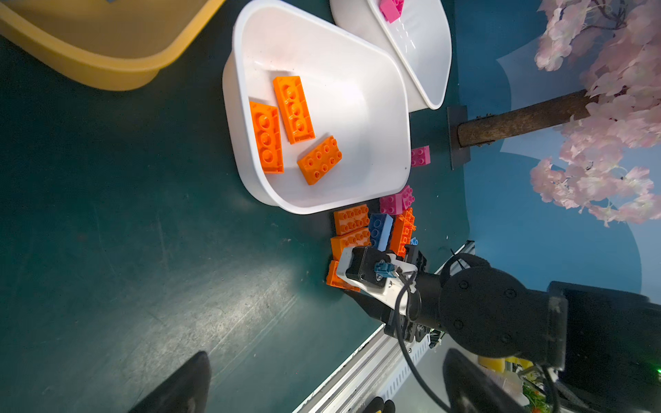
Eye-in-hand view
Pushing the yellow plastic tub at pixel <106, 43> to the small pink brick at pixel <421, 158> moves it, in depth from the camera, farther
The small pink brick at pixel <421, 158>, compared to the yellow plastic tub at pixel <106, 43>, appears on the right side in the image.
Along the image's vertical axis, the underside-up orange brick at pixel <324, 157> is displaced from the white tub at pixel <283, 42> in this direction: down.
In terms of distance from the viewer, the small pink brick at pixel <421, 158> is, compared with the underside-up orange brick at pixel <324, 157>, farther.
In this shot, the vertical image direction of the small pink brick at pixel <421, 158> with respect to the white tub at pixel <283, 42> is down.
